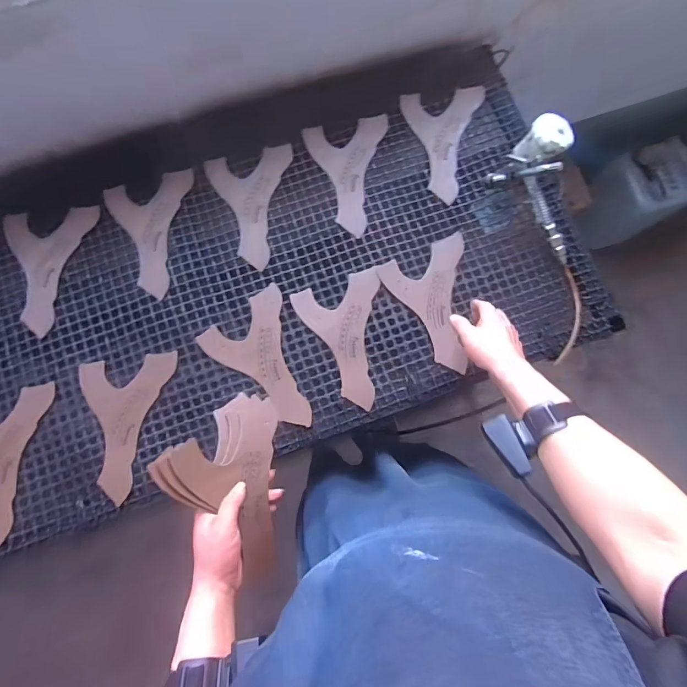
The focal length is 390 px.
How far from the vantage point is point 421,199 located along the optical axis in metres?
0.72

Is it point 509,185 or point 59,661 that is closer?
point 509,185

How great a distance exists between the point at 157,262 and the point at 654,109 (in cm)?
148.9

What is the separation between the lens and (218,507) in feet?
1.53

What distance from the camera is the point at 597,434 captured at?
1.346ft

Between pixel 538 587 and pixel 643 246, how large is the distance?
5.832 ft

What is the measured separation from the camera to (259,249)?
26.99 inches

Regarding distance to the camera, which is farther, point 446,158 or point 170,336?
point 446,158

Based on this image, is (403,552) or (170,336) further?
(170,336)

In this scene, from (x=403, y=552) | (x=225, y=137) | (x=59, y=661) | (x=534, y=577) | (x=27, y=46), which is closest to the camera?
(x=534, y=577)

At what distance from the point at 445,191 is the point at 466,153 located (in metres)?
0.08

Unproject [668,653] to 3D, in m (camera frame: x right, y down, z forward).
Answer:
(0.157, 0.150, 0.190)

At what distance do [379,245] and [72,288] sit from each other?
539 mm

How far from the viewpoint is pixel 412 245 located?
27.68 inches

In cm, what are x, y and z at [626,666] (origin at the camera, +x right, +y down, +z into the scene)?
(13.2, 15.1, 18.3)

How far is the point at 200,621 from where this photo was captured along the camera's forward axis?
41.5 cm

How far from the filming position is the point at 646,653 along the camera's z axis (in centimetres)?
19.2

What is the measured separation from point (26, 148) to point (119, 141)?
0.15m

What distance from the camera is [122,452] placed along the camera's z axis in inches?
24.30

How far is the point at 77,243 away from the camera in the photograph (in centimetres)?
69.4

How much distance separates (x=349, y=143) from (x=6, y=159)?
24.53 inches

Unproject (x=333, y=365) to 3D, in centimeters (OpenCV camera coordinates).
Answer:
(-1.6, 3.6, 65.4)

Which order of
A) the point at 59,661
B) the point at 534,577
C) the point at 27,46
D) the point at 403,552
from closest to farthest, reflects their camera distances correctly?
the point at 534,577 → the point at 403,552 → the point at 27,46 → the point at 59,661
